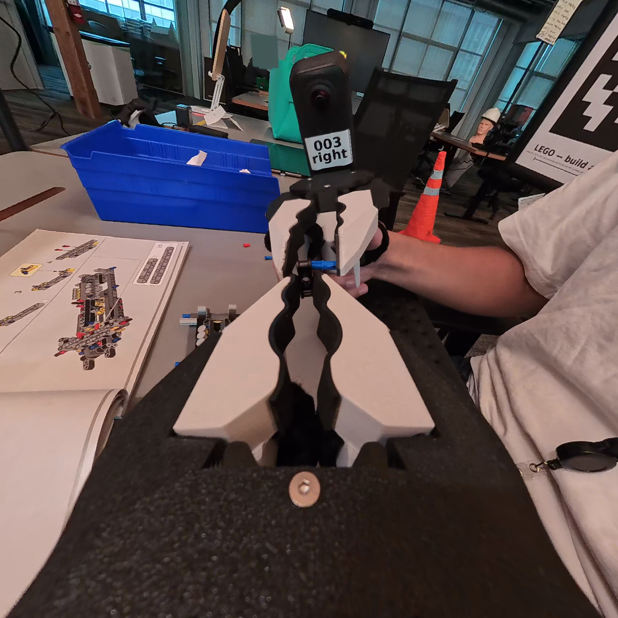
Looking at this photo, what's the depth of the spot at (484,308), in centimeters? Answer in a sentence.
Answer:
Measured from the camera, the spot at (484,308) is 35.0 centimeters away.
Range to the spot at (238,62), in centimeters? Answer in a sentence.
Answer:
Measured from the camera, the spot at (238,62) is 364.1 centimeters away.
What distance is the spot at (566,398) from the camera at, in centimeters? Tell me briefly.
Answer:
The depth of the spot at (566,398) is 23.0 centimeters.
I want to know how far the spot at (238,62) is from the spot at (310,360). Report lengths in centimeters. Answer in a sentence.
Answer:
The actual distance between the spot at (238,62) and the spot at (310,360) is close to 496.4 centimeters.
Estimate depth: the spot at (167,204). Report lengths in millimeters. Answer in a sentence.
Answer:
The spot at (167,204) has a depth from the camera of 405 millimeters.
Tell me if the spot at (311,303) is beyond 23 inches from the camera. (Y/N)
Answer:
N
